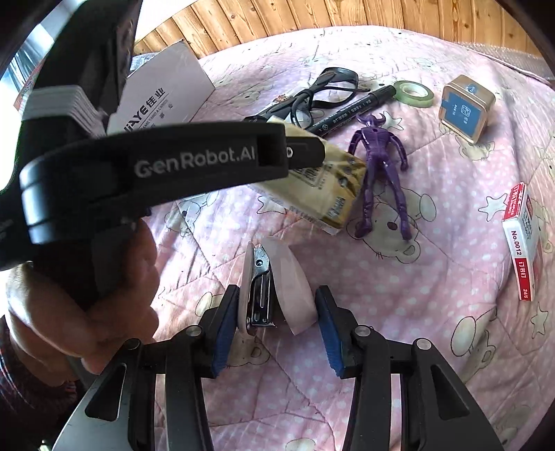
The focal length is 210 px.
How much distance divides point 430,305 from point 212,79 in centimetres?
48.5

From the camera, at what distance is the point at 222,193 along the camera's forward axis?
184mm

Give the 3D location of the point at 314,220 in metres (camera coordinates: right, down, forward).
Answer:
(0.023, -0.009, 0.128)

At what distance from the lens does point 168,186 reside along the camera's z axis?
0.155 feet

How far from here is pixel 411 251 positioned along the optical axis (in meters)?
0.115

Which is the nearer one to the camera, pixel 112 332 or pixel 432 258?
pixel 112 332

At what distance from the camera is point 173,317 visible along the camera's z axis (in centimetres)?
14.9

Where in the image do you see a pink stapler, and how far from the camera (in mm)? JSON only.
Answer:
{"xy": [274, 288], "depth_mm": 118}

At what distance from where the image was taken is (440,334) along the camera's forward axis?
3.47 inches

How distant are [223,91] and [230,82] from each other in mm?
35

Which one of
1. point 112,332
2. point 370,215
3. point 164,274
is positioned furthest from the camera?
point 164,274

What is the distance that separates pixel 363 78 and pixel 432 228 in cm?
20.6

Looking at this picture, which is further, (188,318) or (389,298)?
(188,318)

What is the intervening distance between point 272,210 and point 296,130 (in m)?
0.062

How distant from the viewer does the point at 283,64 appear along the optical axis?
269mm

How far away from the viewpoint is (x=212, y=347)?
0.071m

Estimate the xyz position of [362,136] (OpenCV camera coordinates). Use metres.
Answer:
(0.068, -0.079, 0.148)

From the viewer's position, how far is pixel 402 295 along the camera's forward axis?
0.353 feet

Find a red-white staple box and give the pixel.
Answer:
(524, 239)
